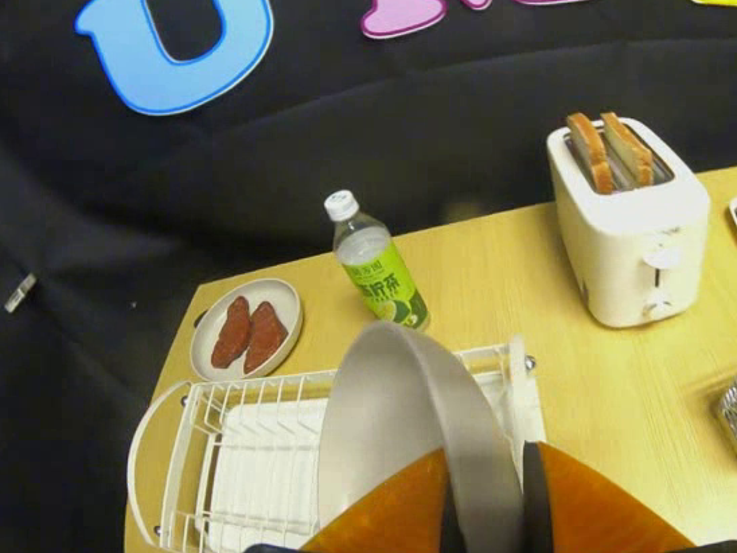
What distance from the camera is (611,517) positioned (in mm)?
80

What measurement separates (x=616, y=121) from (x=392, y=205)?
0.384 meters

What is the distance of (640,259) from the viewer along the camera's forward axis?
1.041ft

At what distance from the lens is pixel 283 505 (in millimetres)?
403

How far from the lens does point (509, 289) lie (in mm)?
504

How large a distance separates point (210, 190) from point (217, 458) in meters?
0.459

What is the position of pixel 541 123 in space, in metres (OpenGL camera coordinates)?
(0.244, 0.266, -0.584)

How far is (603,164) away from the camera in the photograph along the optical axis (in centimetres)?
34.6

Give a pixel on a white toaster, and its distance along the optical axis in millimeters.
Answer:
(630,225), 304 millimeters

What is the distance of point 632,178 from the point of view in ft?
1.146

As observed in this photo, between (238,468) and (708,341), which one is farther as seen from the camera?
(238,468)

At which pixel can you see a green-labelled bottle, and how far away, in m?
[379, 264], 0.432 m

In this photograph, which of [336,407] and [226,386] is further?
[226,386]

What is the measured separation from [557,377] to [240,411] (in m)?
0.379

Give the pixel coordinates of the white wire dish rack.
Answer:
(223, 459)

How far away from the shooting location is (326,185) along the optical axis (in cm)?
67.7

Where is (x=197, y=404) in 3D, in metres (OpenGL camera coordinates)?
(-0.221, -0.172, -0.495)

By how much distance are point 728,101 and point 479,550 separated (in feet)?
2.747

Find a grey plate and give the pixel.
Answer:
(405,404)

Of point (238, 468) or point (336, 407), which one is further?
point (238, 468)

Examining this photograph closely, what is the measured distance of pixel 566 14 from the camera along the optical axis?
46.2 centimetres
